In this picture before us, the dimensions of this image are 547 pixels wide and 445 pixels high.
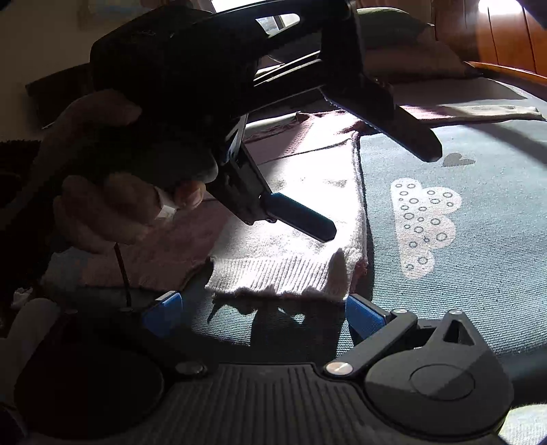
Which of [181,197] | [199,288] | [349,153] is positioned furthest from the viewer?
[349,153]

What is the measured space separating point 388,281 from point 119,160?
175 mm

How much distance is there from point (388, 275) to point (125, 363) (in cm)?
16.4

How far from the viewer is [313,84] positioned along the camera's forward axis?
79 millimetres

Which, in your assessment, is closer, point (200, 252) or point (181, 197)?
point (181, 197)

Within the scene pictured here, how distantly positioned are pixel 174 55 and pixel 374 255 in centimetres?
18.2

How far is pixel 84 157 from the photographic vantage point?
0.308 ft

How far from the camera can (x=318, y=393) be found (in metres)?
0.048

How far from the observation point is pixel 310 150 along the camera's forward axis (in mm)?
380

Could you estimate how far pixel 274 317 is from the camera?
0.173m

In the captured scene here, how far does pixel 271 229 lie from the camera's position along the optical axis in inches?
9.69

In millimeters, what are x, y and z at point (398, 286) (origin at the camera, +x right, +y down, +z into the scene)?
(89, 34, 152)

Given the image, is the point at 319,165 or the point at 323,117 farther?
the point at 323,117

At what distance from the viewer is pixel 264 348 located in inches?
6.13

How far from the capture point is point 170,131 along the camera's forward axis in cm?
10.7

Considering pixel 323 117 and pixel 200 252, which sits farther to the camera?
pixel 323 117

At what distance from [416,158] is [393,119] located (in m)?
0.231

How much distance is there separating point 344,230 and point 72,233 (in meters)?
0.188

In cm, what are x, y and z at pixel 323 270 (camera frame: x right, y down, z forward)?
(4.2, 2.6, 18.0)

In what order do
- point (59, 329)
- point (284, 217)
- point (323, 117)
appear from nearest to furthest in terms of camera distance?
point (59, 329) < point (284, 217) < point (323, 117)

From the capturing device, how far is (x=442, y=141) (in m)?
0.269

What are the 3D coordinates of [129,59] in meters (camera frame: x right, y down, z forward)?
(-0.065, -0.084, 0.087)

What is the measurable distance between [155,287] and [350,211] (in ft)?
0.678
